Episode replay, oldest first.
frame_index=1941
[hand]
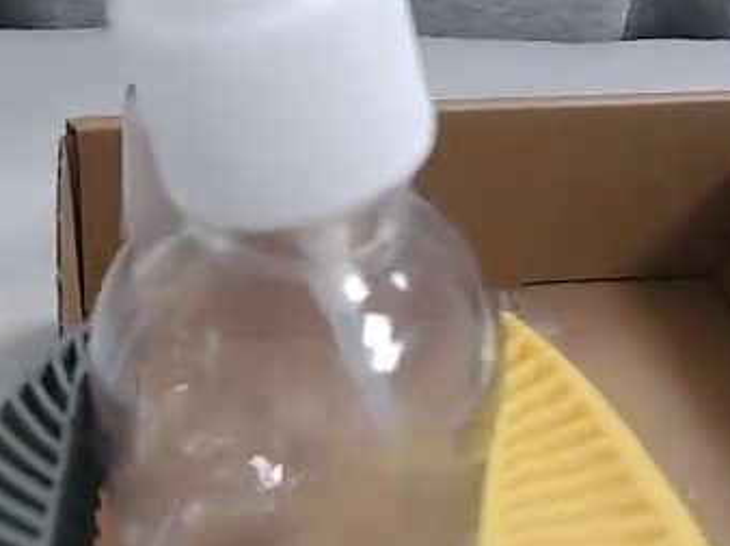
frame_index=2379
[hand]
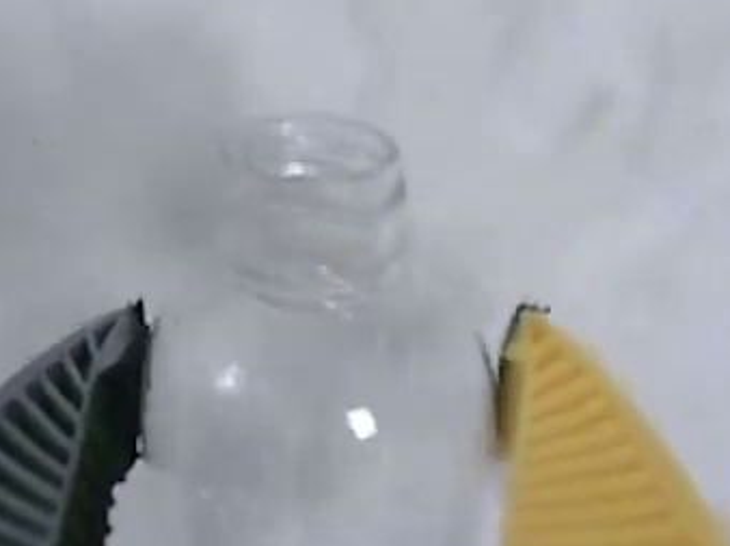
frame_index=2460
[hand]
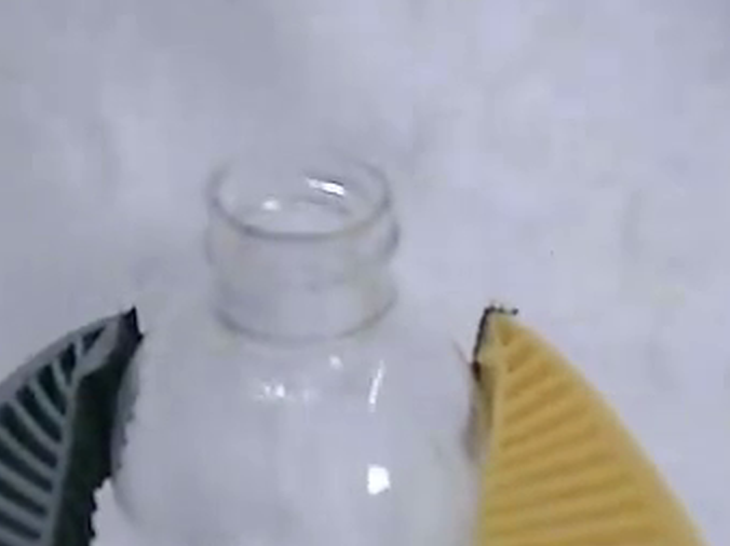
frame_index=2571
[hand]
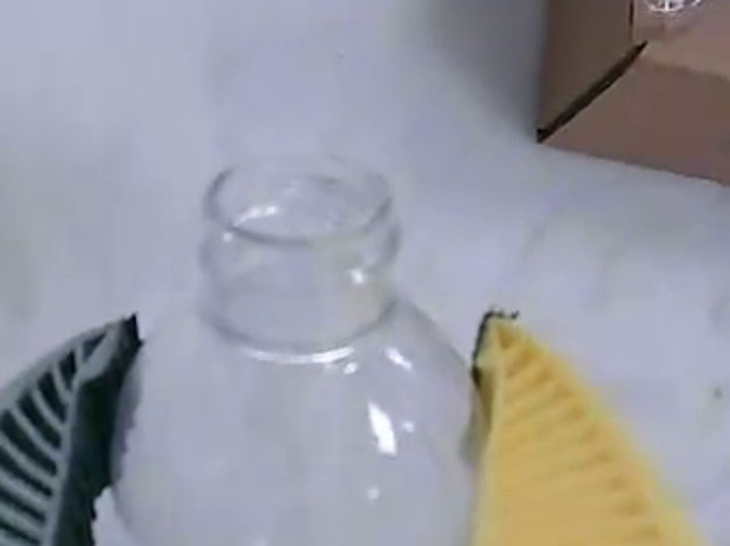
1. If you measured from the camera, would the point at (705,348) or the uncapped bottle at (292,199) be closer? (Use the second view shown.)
uncapped bottle at (292,199)
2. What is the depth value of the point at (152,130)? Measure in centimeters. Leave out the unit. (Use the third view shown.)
15.2
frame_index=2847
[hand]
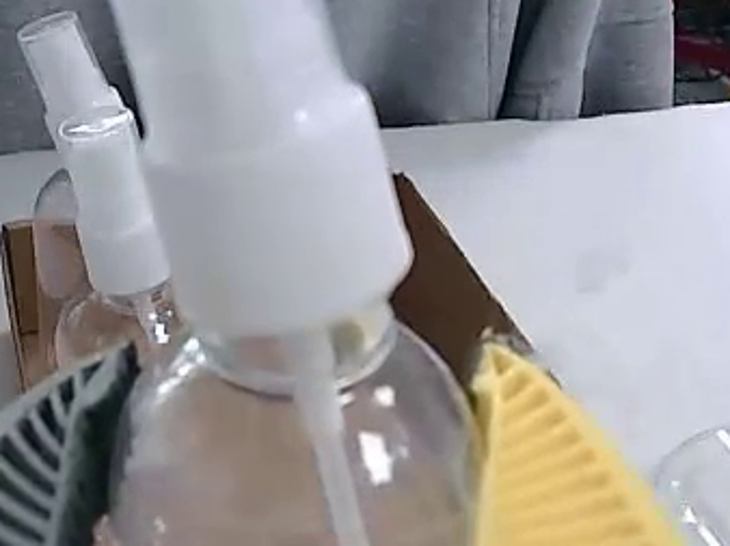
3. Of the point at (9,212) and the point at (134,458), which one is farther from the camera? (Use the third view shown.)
point at (9,212)
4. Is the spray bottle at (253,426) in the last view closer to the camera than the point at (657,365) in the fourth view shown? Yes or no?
yes
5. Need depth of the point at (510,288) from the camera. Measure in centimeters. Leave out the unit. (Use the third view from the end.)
17.0
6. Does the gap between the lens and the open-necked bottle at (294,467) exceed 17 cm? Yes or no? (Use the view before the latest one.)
no
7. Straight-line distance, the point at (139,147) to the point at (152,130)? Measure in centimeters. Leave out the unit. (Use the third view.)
0.4
